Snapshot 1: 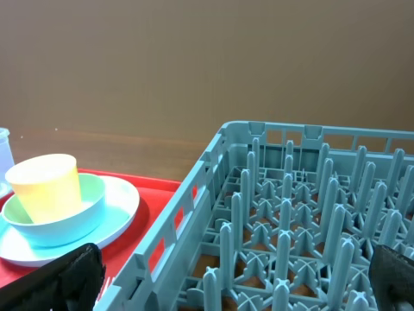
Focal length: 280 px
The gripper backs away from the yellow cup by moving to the right.
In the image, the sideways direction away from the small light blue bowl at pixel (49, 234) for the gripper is right.
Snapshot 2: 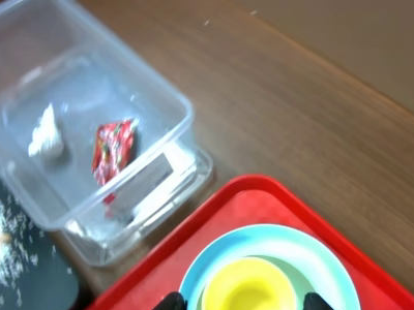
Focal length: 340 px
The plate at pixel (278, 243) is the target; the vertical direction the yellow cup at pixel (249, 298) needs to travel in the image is up.
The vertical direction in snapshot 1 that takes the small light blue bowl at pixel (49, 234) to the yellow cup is up.
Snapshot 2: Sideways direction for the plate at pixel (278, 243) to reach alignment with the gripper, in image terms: left.
